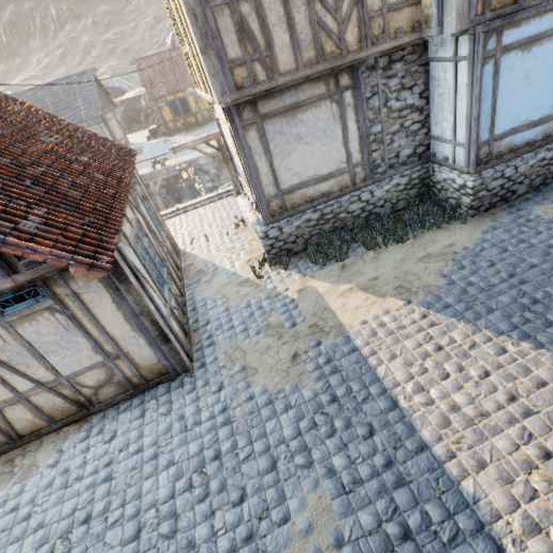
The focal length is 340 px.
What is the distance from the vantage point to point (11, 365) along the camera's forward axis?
5.87 meters

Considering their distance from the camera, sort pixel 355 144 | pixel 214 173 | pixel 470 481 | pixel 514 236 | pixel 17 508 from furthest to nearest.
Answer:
pixel 214 173 → pixel 355 144 → pixel 514 236 → pixel 17 508 → pixel 470 481

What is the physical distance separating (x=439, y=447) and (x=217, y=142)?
9421 mm

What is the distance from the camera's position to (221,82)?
6631 mm

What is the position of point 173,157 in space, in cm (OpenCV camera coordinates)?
(-672, -788, 2335)

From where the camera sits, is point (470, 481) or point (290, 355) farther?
point (290, 355)

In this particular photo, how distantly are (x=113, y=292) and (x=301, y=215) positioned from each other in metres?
4.93

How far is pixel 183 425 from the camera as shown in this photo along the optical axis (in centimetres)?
597

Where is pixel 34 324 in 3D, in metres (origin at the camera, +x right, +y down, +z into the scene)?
(-3.74, 0.76, 5.64)

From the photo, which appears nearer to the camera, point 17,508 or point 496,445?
point 496,445

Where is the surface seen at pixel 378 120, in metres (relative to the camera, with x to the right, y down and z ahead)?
(2.55, -3.85, 8.37)

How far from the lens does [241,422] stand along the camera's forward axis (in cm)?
567

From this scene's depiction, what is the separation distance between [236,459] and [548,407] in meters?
4.45

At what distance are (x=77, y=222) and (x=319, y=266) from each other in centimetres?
520

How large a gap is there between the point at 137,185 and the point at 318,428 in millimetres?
7739

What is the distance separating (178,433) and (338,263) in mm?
5038

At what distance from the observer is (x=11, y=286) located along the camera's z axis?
496 centimetres

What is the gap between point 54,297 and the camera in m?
5.48

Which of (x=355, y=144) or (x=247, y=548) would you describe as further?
(x=355, y=144)

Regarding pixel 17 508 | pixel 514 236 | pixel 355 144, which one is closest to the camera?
pixel 17 508

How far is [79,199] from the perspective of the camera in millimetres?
6007

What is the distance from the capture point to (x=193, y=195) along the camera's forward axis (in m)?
22.2

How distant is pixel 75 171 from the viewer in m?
6.98
